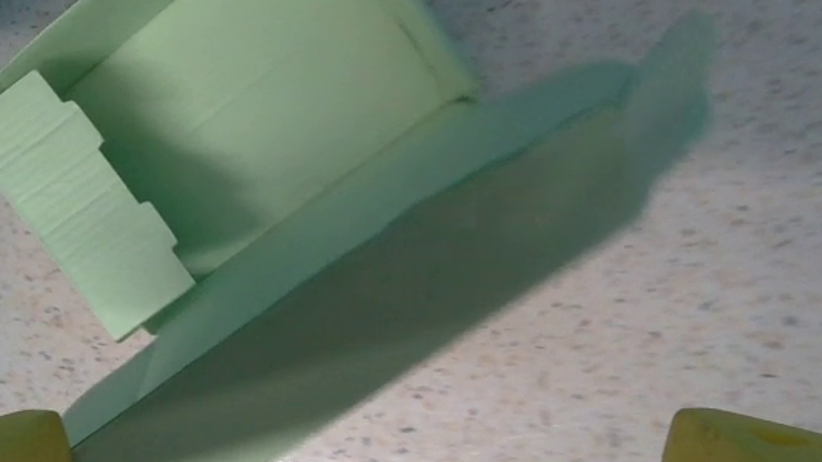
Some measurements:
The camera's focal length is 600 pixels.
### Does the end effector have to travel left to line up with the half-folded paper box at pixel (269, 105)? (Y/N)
Y

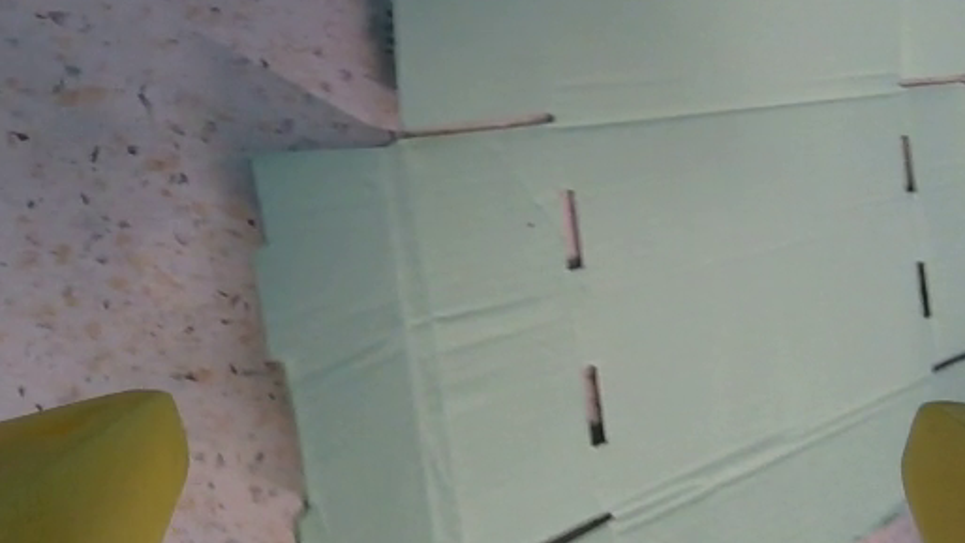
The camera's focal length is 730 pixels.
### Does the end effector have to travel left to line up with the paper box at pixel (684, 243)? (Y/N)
N

